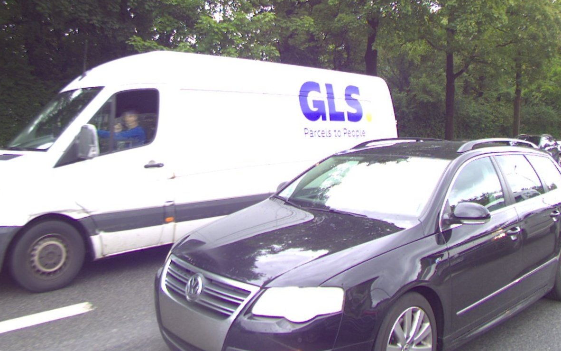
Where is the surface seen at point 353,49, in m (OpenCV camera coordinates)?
(4.49, -7.56, 28.94)

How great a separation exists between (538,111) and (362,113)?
37185 millimetres

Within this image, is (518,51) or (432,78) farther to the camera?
(432,78)

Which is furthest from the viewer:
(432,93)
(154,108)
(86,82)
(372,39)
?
(432,93)

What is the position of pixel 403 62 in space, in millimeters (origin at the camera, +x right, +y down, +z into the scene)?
(8748, -7782, 33726)

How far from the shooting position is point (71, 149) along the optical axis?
469 centimetres

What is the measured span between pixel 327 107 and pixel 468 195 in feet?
12.1

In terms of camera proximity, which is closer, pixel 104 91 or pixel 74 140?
pixel 74 140

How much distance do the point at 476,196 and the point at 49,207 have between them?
3942mm

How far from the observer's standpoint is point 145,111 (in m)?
6.26

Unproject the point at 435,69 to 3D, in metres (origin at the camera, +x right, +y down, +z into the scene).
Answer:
(10.38, -6.92, 31.98)

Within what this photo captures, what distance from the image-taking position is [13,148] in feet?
16.7

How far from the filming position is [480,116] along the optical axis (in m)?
36.2

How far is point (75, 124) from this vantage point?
485cm

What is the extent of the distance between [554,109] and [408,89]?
12833mm

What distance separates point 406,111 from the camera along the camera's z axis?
3052 cm

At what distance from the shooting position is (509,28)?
70.8 ft

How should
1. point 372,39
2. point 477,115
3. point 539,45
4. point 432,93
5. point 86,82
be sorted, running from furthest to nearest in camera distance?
point 477,115 > point 432,93 > point 539,45 > point 372,39 > point 86,82

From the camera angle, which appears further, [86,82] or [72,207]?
[86,82]

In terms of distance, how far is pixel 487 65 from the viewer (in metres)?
19.5

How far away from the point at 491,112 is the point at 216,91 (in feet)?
120

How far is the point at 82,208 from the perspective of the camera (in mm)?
4761

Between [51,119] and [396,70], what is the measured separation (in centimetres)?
3217
